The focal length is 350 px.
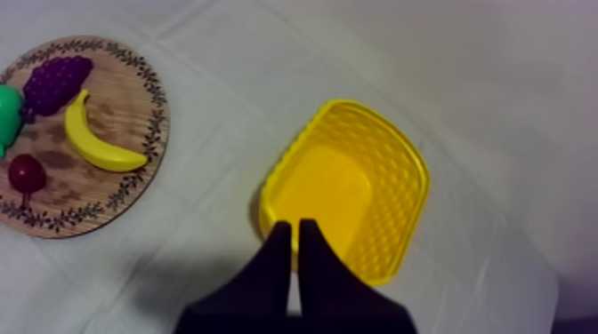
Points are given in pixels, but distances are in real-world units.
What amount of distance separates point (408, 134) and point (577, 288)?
25.63 inches

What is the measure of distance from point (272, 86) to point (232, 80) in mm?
63

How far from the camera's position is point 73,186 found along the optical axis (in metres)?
0.354

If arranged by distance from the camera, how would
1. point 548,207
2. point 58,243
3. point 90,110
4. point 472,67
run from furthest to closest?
1. point 548,207
2. point 472,67
3. point 90,110
4. point 58,243

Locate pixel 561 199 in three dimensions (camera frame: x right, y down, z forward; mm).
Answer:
(501, 62, 549)

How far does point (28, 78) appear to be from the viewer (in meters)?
0.363

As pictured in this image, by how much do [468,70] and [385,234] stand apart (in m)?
0.297

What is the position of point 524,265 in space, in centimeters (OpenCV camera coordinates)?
(45.9, 20.7, 61.1)

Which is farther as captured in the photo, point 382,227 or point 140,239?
point 382,227

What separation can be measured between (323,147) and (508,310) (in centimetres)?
48.4

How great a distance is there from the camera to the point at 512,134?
1.732 ft

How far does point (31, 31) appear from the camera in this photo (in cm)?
38.9

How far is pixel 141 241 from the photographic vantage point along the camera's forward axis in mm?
370

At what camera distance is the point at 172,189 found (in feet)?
1.337

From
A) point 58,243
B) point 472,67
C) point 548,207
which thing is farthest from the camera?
point 548,207

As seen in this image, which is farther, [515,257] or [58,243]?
[515,257]

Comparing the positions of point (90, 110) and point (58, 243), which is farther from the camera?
point (90, 110)

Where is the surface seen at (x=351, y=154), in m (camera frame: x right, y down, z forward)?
(0.063, -0.021, 0.511)

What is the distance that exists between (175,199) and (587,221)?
0.762m

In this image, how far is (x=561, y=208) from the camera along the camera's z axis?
56.3 cm

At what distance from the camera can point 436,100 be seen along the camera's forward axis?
0.565 meters

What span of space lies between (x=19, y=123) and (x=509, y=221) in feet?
2.852

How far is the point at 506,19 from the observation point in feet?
1.357
